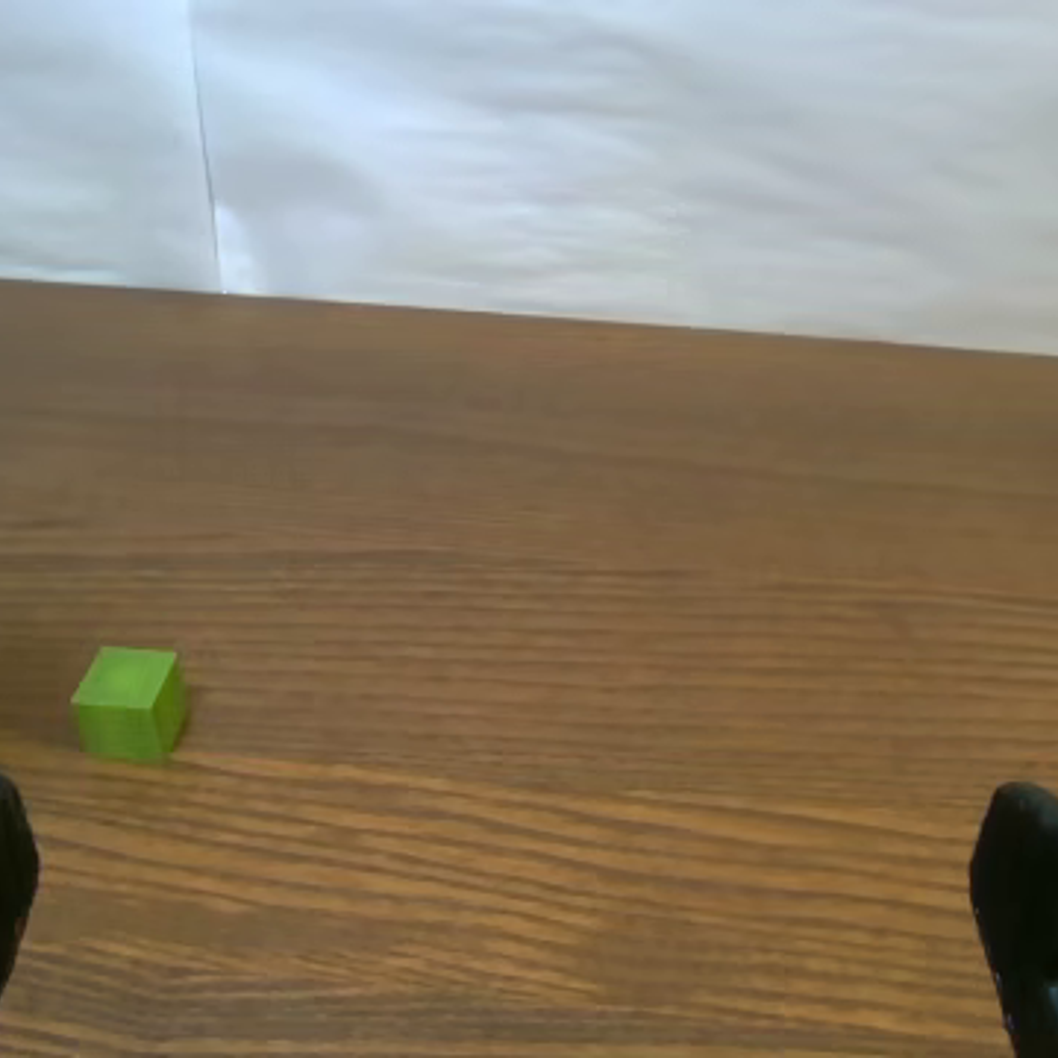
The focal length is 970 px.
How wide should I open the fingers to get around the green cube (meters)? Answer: roughly 0.037m
